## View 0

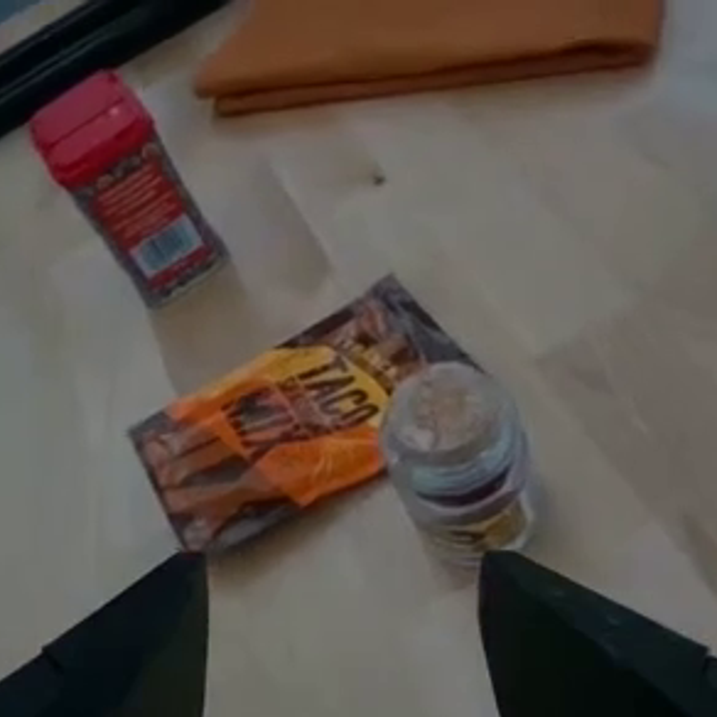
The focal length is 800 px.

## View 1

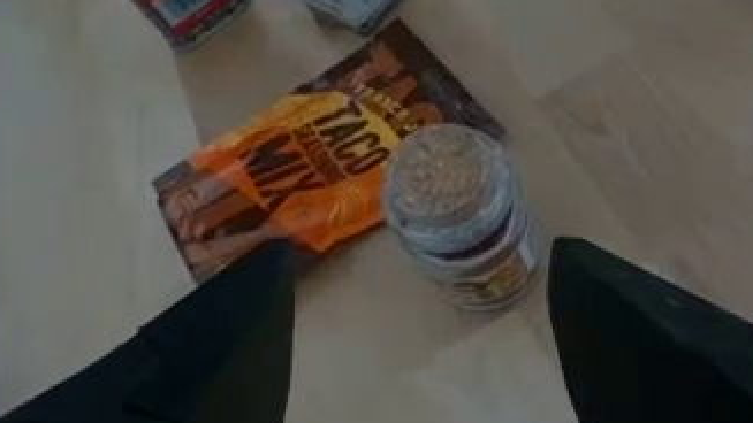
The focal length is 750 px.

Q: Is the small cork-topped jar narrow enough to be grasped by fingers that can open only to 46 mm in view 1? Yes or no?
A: Yes.
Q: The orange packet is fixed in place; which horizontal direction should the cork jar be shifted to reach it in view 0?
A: left
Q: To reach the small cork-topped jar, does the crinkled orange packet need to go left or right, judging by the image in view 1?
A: right
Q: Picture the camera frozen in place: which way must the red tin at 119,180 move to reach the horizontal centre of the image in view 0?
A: right
